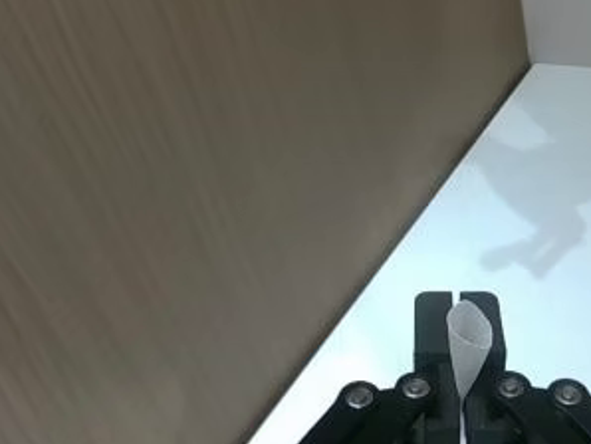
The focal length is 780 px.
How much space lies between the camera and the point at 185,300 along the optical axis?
0.468 m

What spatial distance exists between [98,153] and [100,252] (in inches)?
1.99

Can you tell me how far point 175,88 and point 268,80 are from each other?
7.6 centimetres

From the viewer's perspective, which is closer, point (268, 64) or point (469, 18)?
point (268, 64)

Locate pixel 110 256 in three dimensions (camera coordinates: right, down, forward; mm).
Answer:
(-92, 17, 420)

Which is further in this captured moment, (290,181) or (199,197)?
(290,181)

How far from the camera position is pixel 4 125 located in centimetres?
36.1

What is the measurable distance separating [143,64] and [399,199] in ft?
0.944

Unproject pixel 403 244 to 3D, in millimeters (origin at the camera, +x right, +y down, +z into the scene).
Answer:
(89, 18, 635)

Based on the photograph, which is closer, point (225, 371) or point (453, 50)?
point (225, 371)

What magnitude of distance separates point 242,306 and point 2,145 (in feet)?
0.643

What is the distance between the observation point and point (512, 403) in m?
0.153

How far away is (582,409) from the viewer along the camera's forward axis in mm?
149

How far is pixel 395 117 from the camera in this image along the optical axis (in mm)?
613

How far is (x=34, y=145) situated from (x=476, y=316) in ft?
0.874

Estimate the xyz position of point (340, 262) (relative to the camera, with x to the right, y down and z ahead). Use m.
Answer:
(0.034, 0.030, 0.588)

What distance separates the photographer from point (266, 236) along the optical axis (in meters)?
0.516

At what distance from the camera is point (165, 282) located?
0.455 meters

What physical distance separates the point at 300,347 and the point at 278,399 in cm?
3.7

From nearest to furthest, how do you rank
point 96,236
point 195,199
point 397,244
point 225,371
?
point 96,236 → point 195,199 → point 225,371 → point 397,244

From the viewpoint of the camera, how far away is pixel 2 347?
0.382 metres

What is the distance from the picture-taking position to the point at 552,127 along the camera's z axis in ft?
2.322

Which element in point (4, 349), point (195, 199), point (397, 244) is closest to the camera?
point (4, 349)
